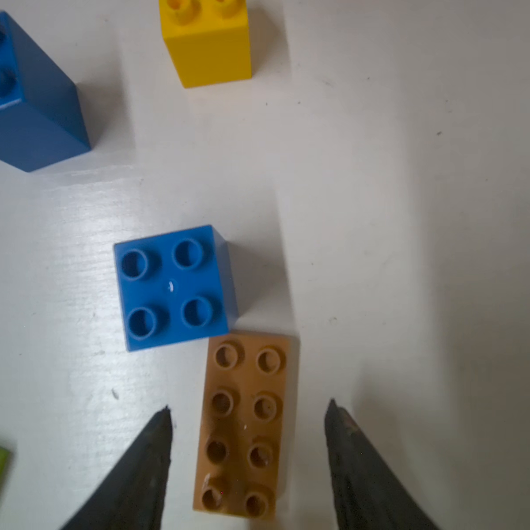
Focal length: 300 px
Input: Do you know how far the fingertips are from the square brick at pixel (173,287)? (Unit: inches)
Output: 1.9 in
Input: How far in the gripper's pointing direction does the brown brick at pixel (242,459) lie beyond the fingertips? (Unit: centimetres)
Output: 0.5 cm
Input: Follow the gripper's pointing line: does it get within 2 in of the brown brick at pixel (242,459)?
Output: Yes
